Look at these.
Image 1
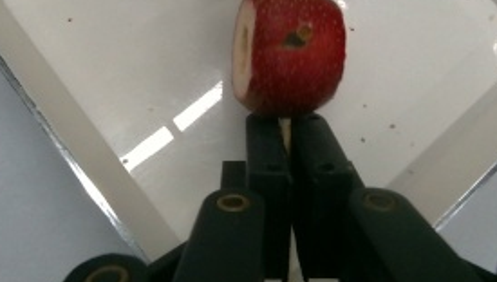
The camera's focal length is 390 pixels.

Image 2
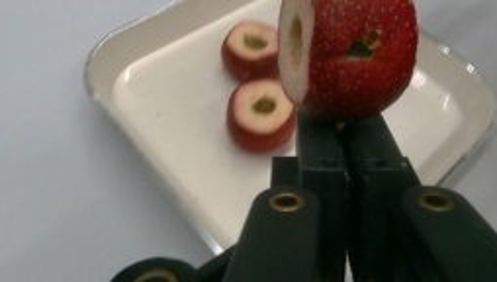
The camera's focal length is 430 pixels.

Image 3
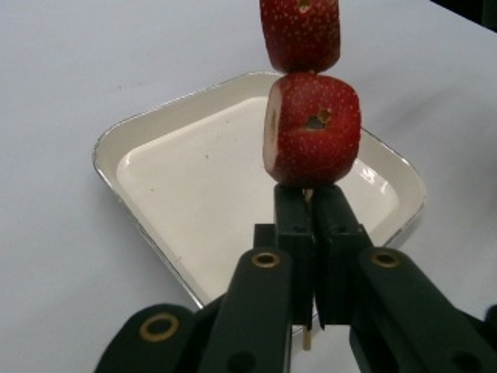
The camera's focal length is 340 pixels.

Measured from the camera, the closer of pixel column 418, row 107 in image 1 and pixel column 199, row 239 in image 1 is pixel column 199, row 239 in image 1.
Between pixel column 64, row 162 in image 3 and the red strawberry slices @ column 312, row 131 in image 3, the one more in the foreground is the red strawberry slices @ column 312, row 131 in image 3.
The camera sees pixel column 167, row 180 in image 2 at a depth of 17.0cm.
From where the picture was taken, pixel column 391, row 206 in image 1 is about 6.9cm away.
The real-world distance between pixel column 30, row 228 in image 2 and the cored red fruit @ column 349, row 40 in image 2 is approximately 14.8cm.
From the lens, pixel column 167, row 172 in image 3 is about 20.0cm away.
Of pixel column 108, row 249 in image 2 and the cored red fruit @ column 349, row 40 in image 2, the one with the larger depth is pixel column 108, row 249 in image 2.
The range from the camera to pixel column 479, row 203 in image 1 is 12.5cm.
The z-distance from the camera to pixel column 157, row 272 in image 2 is 6.2cm.
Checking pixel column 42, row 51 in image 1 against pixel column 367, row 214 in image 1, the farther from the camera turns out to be pixel column 42, row 51 in image 1.
